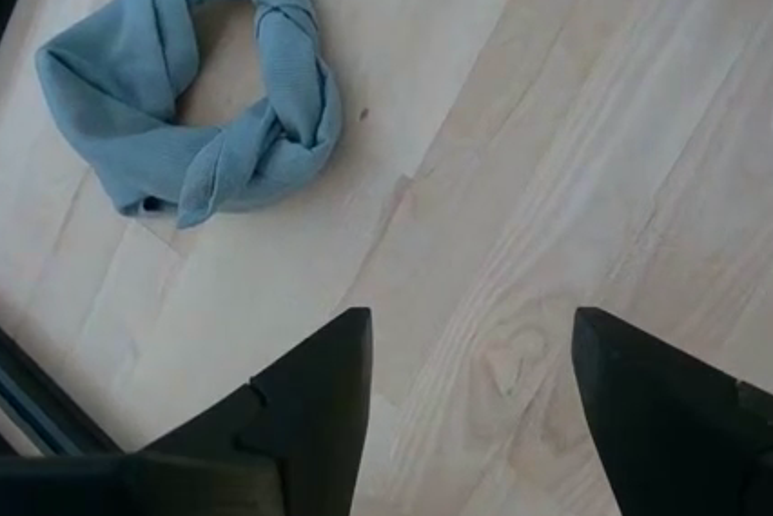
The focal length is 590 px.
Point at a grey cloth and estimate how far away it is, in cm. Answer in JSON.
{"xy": [118, 64], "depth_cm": 29.7}
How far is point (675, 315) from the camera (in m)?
0.223
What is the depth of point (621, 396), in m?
0.085
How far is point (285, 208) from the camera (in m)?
0.289
